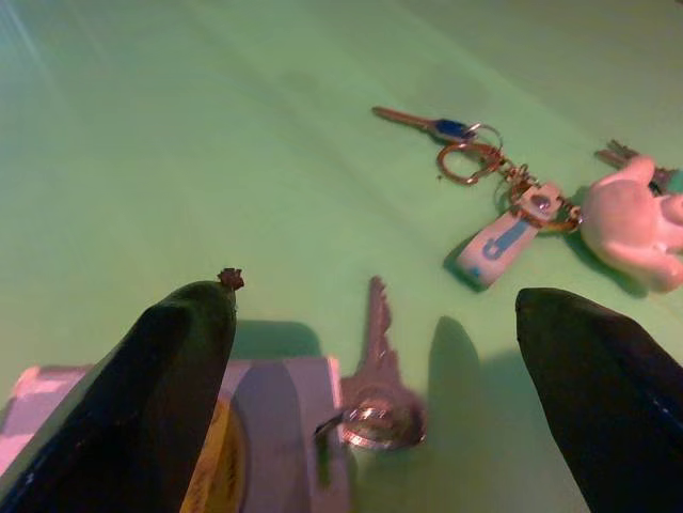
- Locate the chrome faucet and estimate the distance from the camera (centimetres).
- No chrome faucet in view, so I can't say.
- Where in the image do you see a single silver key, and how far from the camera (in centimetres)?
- [374, 362], 13 cm
